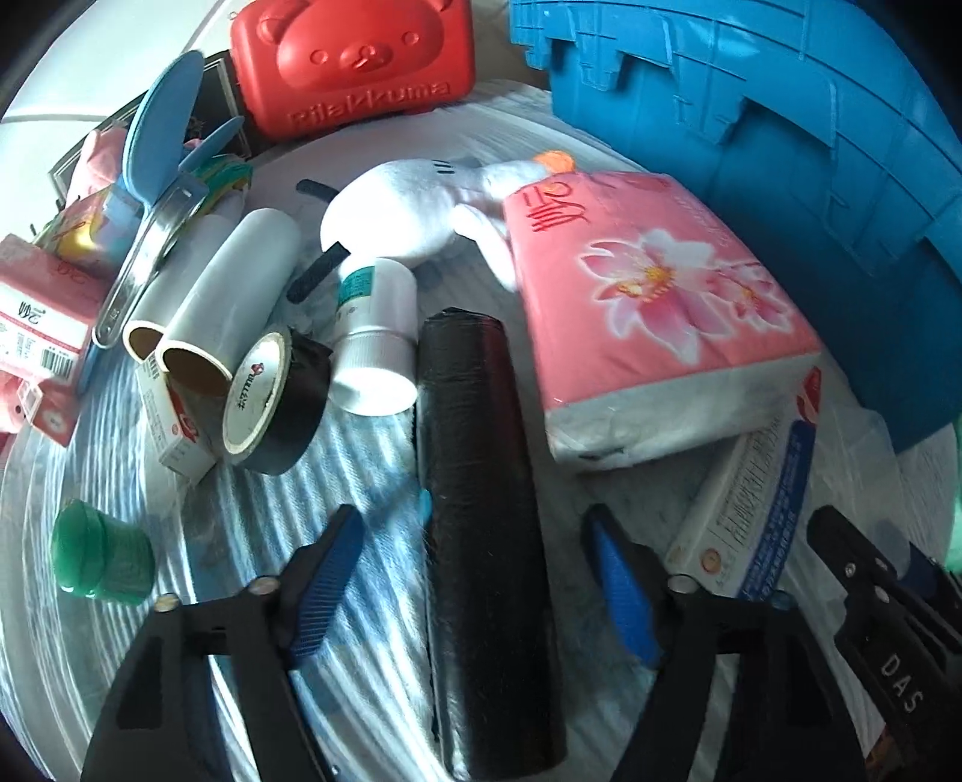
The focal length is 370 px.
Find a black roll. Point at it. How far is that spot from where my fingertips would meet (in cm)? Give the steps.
Where the fingertips would meet: at (474, 508), depth: about 13.1 cm
Black roll: at (496, 674), depth: about 6.8 cm
Ahead = object depth - fingertip depth = 6.8 - 13.1 = -6.3 cm
Right of the fingertips: about 0.5 cm
Down from the fingertips: about 2.4 cm
Distance = sqrt(ahead^2 + right^2 + down^2) = sqrt((-6.3)^2 + 0.5^2 + 2.4^2) = 6.8 cm
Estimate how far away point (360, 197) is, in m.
0.133
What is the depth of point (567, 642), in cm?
10.1
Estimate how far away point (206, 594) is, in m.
0.106
